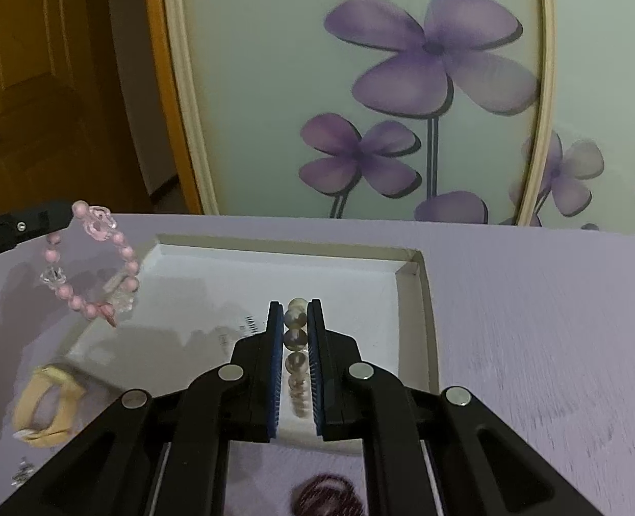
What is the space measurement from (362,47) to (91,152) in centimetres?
147.6

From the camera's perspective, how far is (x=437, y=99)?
0.561 meters

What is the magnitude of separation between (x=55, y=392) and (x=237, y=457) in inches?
7.09

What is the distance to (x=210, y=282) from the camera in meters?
0.303

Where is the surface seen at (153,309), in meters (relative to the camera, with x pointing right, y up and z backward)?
(-0.158, -0.053, -0.274)

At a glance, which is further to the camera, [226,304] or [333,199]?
[333,199]

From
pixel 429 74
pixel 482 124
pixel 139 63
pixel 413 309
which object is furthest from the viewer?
pixel 139 63

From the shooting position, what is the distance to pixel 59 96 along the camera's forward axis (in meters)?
0.953

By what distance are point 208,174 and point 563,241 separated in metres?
0.752

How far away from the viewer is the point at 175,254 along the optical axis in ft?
1.100

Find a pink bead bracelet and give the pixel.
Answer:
[92,268]

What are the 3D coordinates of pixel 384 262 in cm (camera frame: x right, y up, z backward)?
(6.6, -0.5, -30.2)

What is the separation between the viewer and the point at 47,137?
950 mm

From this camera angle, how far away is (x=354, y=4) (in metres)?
0.461

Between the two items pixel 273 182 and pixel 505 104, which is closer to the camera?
pixel 505 104

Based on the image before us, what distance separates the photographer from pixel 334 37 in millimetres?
510

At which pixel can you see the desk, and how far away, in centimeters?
(526, 309), 25.1 centimeters

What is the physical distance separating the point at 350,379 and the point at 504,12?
2.375 ft

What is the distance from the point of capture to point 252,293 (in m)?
0.291
